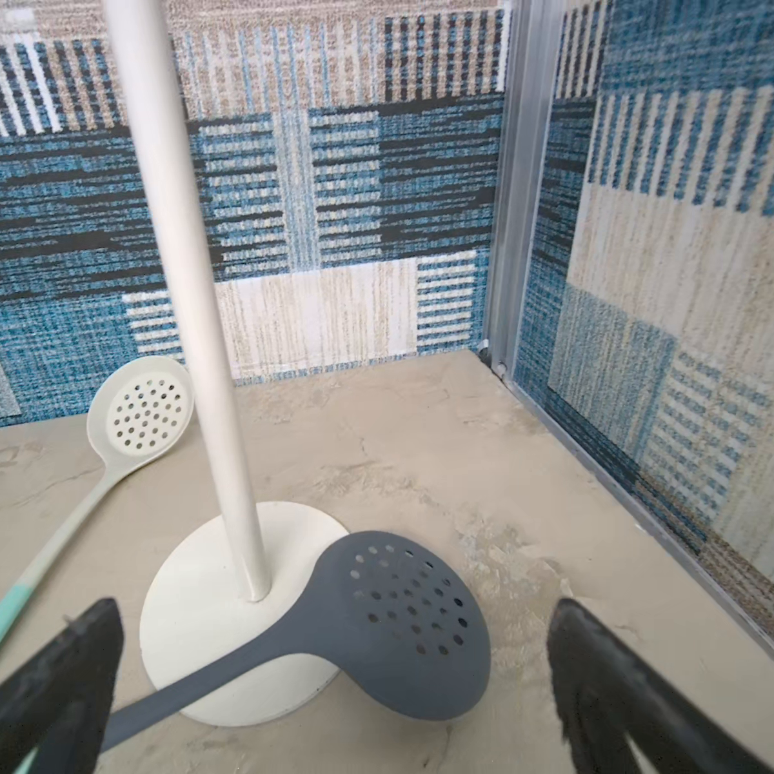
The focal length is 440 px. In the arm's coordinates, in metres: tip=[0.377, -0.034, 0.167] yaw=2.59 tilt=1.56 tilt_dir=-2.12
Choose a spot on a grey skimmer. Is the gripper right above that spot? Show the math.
Grey skimmer: at (401, 623)
Spot straight below the gripper: below the image
Offset right in the image ≈ 0.020 m
Offset up in the image ≈ 0.079 m
Image right, in the arm's axes = (cos(yaw), sin(yaw)) = (cos(2.59), sin(2.59)) = (-0.852, 0.524)
Image up, in the arm's axes = (-sin(yaw), cos(yaw)) = (-0.524, -0.852)
Move = offset right × image right + offset up × image up = 0.020 × (-0.852, 0.524) + 0.079 × (-0.524, -0.852) = (-0.058, -0.057) m
Target = tip + move = (0.377, -0.034) + (-0.058, -0.057) = (0.319, -0.091) m
Distance to move = √((-0.058)² + (-0.057)²) = 0.081 m
Lined up (within 0.02 m)? 0.081 ≥ 0.02, so no
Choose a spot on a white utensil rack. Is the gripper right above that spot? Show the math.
White utensil rack: at (194, 658)
Spot straight below the gripper: below the image
Offset right in the image ≈ -0.096 m
Offset up in the image ≈ 0.090 m
Image right, in the arm's axes = (cos(yaw), sin(yaw)) = (cos(2.59), sin(2.59)) = (-0.852, 0.524)
Image up, in the arm's axes = (-sin(yaw), cos(yaw)) = (-0.524, -0.852)
Move = offset right × image right + offset up × image up = -0.096 × (-0.852, 0.524) + 0.090 × (-0.524, -0.852) = (0.035, -0.127) m
Target = tip + move = (0.377, -0.034) + (0.035, -0.127) = (0.412, -0.161) m
Distance to move = √(0.035² + (-0.127)²) = 0.132 m
Lined up (within 0.02 m)? 0.132 ≥ 0.02, so no
